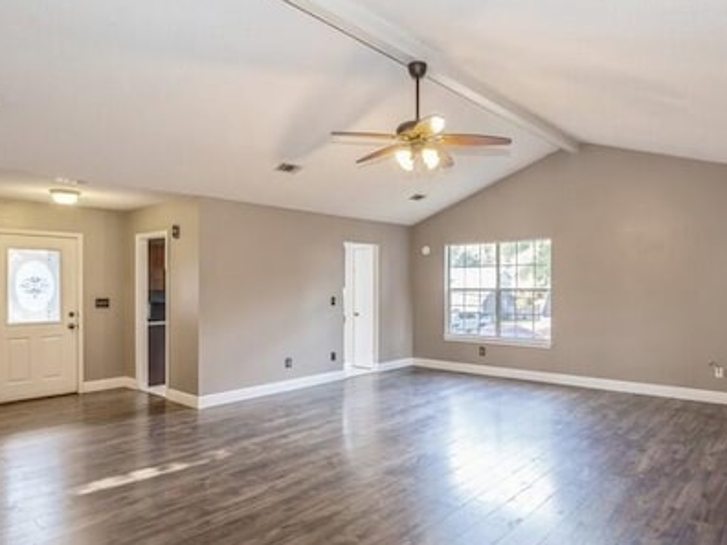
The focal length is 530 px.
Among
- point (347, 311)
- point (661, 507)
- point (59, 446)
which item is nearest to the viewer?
point (661, 507)

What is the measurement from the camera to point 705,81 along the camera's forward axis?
3.20 metres

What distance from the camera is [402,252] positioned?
348 inches

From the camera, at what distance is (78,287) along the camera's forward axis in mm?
7171

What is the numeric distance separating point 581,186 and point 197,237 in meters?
4.85

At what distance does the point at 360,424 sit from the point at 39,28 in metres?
3.96

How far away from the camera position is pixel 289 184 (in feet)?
20.6

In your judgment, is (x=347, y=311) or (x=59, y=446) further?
(x=347, y=311)

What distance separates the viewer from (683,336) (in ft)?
19.8

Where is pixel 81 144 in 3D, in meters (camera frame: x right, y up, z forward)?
(-2.30, 1.04, 4.62)

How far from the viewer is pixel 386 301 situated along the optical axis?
8504 millimetres

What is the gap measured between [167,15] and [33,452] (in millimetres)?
3692

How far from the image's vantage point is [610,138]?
5.95 m

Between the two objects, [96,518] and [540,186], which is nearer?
[96,518]

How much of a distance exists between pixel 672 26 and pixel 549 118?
3074 mm

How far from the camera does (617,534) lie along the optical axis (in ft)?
9.23

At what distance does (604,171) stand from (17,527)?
679 cm

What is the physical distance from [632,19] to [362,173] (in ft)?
13.3

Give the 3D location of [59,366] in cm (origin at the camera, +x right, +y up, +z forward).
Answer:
(-382, -121, 699)

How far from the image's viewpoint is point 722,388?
576 centimetres

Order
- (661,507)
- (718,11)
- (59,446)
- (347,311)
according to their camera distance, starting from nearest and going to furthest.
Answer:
(718,11) < (661,507) < (59,446) < (347,311)

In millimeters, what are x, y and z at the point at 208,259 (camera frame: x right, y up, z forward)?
(-1757, 133, 6275)

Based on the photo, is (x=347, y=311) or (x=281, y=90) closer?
(x=281, y=90)
